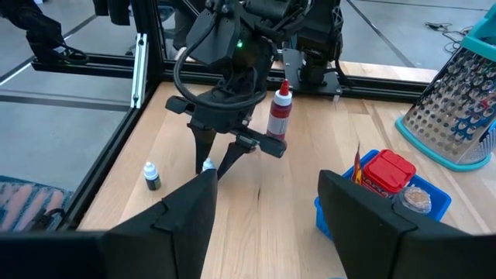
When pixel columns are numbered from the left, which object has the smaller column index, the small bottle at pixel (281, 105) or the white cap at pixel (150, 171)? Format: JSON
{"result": "the white cap"}
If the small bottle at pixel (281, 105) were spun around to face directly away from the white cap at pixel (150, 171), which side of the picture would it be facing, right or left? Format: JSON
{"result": "right"}
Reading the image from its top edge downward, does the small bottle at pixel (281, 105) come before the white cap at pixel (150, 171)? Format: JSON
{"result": "yes"}
